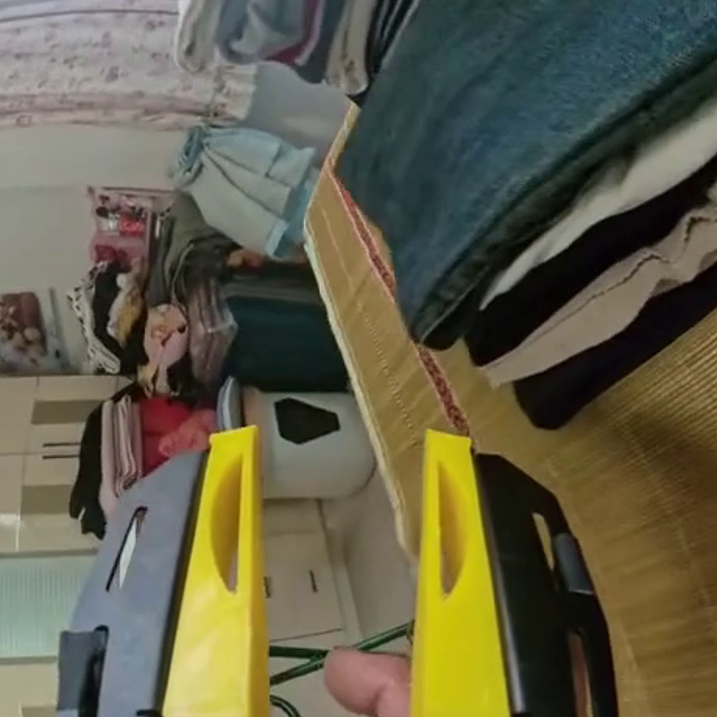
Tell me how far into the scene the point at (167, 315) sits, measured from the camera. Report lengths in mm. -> It's about 1749 mm away.
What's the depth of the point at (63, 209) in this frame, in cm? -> Roughly 172.6 cm from the viewpoint.
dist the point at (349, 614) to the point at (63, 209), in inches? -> Close to 97.1 in.
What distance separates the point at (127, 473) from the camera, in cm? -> Roughly 153.6 cm from the viewpoint.
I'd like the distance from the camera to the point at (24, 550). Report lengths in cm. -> Maybe 150.1 cm.
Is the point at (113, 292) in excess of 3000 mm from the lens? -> no
